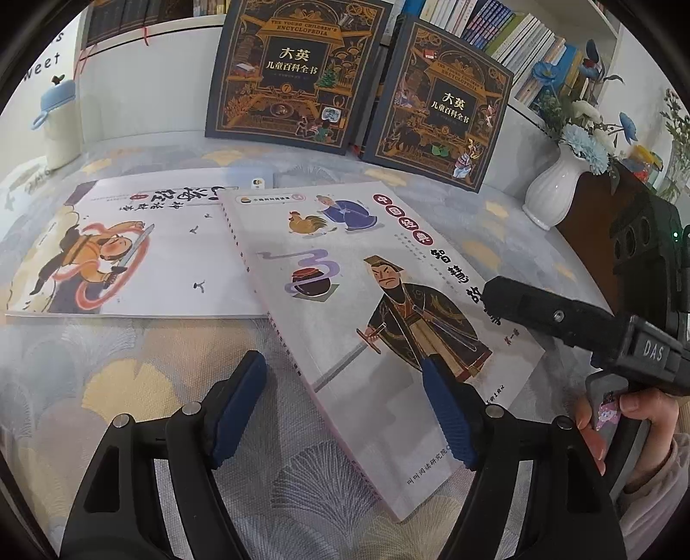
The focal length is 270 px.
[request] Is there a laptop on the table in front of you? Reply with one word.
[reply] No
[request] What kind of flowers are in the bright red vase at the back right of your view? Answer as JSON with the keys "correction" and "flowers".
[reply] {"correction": "the vase is white, not red", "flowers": "blue and white blooms"}
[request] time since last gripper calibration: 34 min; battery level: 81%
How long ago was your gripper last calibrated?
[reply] 34 minutes ago
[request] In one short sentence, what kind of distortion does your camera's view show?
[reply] The view has a wide-angle, fisheye-like curve with dark corners.
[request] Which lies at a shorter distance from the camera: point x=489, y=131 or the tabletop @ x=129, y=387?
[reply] tabletop @ x=129, y=387
